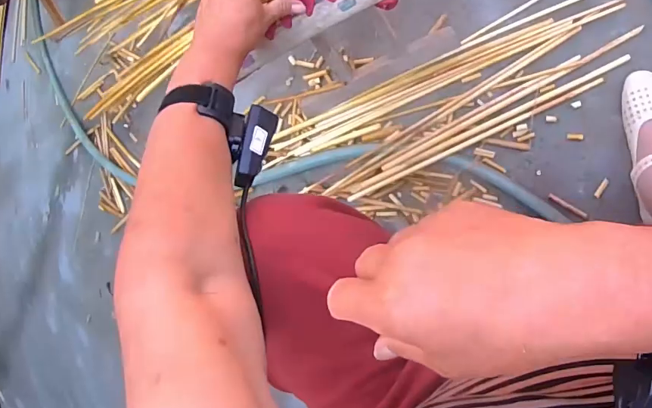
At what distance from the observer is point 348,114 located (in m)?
0.752

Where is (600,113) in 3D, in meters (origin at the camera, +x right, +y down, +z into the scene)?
(0.406, -0.132, 0.598)

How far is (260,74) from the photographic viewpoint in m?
0.828

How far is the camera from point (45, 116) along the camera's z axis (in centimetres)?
115.5

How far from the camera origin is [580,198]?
629mm

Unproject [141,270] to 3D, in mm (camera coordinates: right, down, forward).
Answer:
(-119, 43, 278)

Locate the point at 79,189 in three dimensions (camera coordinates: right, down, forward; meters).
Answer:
(-0.657, -0.018, 1.102)

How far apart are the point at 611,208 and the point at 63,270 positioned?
1.325 m

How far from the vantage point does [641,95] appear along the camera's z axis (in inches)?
21.24

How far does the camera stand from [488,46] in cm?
64.6

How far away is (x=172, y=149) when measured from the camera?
33.3 centimetres

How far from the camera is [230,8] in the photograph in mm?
407

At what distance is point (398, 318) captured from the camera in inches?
7.34
